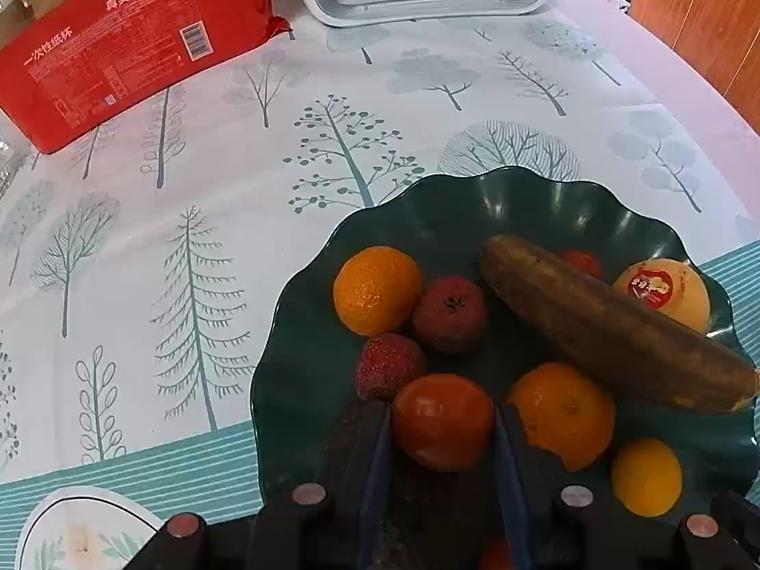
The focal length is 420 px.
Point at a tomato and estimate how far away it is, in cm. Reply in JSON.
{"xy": [443, 416], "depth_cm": 11.0}
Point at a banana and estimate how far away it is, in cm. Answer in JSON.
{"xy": [633, 348], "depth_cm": 13.3}
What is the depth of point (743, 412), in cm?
16.6
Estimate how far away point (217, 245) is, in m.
0.226
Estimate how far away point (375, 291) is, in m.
0.171
